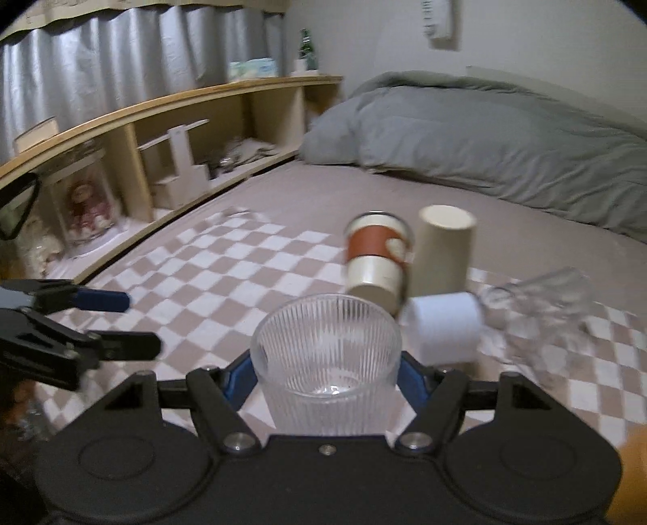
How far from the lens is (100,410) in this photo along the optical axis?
5.5cm

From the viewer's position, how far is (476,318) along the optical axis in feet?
0.740

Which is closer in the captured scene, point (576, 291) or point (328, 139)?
point (576, 291)

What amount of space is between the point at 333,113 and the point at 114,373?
3.234 ft

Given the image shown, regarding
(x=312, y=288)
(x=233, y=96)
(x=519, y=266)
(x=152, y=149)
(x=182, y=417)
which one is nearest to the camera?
(x=182, y=417)

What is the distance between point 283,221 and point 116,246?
1.279ft

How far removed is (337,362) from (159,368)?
223mm

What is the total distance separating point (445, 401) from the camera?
73 mm

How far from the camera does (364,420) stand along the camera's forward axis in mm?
109

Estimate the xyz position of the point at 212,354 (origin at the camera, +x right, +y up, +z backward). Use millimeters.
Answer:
(-121, -76, -288)

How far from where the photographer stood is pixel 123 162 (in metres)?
0.538

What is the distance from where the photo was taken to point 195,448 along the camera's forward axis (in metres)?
0.050

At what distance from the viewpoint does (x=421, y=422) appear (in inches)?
2.51

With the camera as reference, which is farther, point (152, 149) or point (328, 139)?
point (328, 139)

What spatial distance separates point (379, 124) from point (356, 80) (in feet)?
1.614

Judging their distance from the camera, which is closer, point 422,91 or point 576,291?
point 576,291

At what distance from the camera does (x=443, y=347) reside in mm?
229

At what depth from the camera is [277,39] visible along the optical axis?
3.626ft

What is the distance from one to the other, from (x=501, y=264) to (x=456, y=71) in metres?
0.935

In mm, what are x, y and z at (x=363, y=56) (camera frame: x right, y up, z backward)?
(147, 985, -1051)

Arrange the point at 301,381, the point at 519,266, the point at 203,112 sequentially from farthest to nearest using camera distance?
the point at 203,112, the point at 519,266, the point at 301,381

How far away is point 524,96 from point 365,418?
1219mm

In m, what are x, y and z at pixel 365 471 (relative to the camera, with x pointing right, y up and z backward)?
(0.007, -0.036, -0.048)
